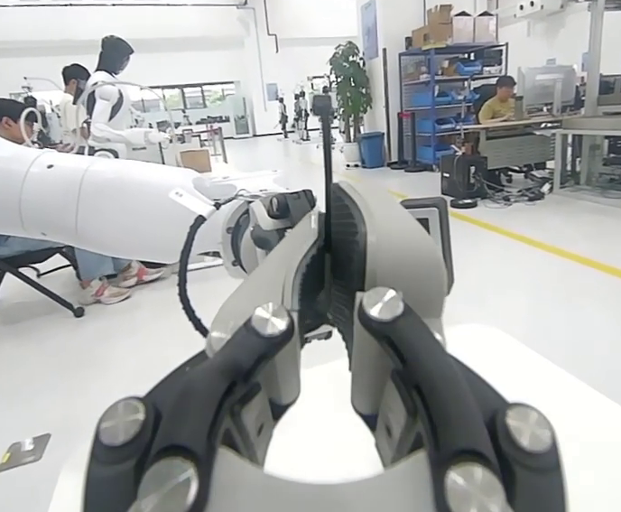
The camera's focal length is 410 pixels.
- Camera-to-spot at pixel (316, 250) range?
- around 0.12 meters
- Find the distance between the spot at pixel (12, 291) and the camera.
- around 2.78 meters
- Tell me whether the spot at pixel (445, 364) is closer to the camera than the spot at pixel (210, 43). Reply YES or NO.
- YES
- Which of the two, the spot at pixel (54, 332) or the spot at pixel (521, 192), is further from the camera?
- the spot at pixel (521, 192)
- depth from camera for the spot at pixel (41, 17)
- around 6.07 meters
